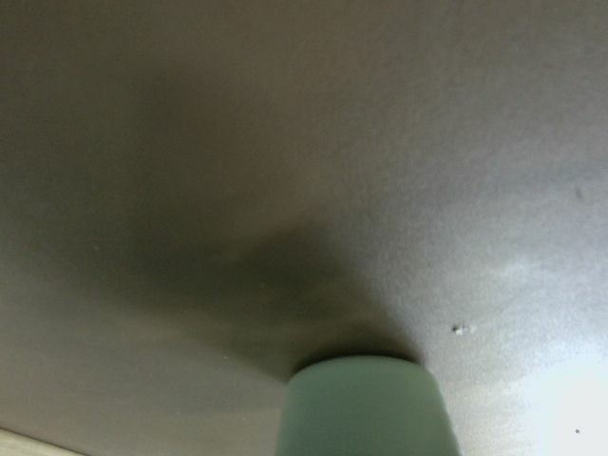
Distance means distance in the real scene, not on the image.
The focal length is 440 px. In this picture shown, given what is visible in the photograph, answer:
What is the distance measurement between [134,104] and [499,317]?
114 millimetres

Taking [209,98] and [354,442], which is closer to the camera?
[209,98]

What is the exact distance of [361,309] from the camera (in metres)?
0.128

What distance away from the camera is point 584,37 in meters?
0.065

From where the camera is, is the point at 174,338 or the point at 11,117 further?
the point at 174,338

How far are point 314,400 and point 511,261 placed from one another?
6.9 centimetres

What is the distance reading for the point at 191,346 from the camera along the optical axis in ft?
0.489

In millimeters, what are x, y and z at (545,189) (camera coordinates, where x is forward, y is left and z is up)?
(90, -49, 8)

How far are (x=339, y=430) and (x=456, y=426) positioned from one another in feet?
0.407

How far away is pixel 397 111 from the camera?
0.248 ft

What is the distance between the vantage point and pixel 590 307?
0.413 feet

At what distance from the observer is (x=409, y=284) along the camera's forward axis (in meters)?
0.118

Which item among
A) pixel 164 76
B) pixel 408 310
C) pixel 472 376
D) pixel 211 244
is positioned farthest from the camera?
pixel 472 376

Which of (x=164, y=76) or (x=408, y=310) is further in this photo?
(x=408, y=310)

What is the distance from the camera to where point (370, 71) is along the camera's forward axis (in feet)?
0.230

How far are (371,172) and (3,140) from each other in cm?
7.0

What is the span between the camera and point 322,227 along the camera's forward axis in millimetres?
100

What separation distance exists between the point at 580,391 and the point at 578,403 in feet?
0.047

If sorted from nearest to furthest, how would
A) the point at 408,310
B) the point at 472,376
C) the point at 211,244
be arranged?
the point at 211,244, the point at 408,310, the point at 472,376

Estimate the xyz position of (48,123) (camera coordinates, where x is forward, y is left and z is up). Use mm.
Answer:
(79, 46, 18)

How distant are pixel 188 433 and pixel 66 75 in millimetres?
210

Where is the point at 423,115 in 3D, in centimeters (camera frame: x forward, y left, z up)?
(7.6, -2.0, 1.9)

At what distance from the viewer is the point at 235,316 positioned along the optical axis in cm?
13.3
